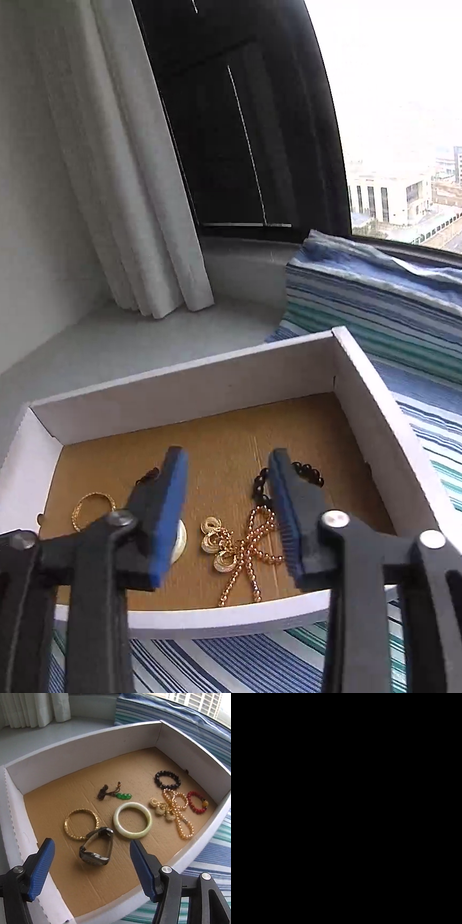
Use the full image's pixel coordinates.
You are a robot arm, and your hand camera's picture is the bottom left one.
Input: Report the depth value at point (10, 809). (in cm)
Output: Approximately 15.7 cm.
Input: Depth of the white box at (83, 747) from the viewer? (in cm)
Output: Estimated at 29.7 cm.
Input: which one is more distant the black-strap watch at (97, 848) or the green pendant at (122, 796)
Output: Probably the green pendant.
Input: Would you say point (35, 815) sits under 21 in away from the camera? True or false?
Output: True.
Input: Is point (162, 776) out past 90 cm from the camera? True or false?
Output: False.
